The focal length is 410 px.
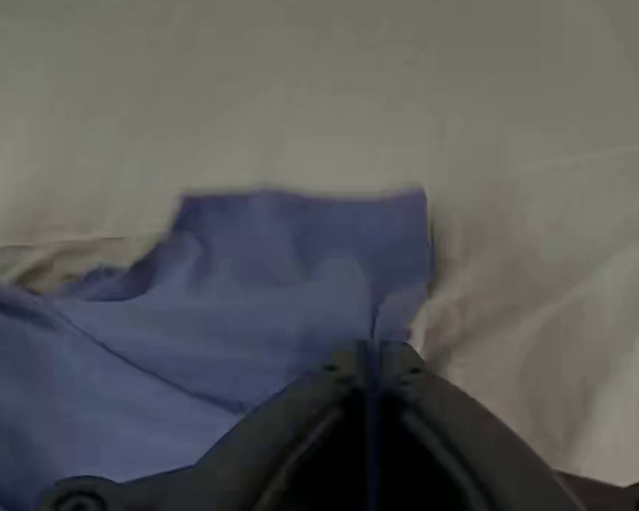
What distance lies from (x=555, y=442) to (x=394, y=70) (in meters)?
0.321

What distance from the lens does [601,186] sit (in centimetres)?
24.2

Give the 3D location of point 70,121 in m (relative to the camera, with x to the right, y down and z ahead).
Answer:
(-0.308, -0.144, 0.428)

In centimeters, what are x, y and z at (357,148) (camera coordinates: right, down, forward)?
(2.9, -8.3, 31.0)

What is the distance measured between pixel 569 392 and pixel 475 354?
6.1cm

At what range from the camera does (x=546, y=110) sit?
28.1 centimetres

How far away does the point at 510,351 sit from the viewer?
22.1cm

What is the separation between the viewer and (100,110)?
422mm

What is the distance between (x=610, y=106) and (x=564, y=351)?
21.0 cm

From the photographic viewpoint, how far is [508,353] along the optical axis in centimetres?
22.1

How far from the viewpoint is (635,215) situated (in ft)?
0.742

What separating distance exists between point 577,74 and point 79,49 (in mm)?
684

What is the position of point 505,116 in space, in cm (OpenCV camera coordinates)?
(14.7, -10.7, 28.8)

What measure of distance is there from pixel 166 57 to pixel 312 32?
18.7cm

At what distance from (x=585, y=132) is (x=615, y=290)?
0.131m

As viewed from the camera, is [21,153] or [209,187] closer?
[209,187]

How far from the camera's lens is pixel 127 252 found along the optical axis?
31.4cm

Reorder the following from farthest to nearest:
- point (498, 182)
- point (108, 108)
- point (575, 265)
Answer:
point (108, 108)
point (498, 182)
point (575, 265)

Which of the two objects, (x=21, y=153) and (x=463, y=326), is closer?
(x=463, y=326)

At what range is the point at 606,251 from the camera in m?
0.224

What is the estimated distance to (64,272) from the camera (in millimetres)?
320

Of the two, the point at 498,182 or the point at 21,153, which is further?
the point at 21,153

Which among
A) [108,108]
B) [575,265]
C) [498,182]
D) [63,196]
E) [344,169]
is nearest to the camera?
[575,265]
